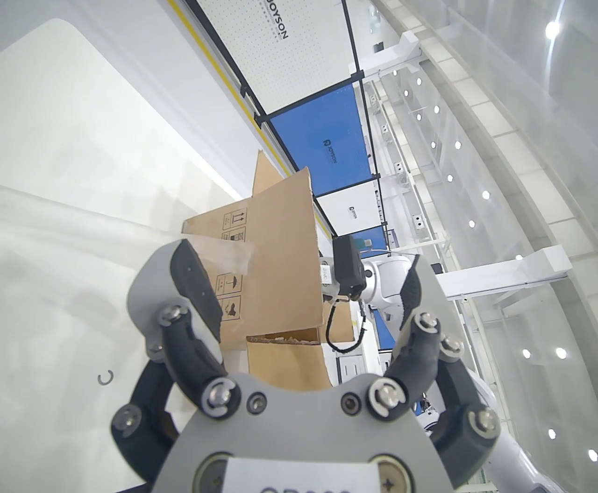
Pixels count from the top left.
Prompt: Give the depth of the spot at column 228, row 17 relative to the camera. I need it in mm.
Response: 1613 millimeters

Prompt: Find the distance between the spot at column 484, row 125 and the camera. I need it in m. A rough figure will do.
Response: 4.56 meters

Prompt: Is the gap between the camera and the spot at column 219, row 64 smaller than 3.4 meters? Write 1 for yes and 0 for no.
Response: 1

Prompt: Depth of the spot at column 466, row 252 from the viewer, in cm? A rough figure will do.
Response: 574 centimeters

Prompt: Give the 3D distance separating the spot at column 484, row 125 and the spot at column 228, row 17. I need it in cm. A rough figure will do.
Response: 540 centimeters

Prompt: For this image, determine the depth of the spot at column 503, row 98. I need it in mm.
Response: 4257 millimeters

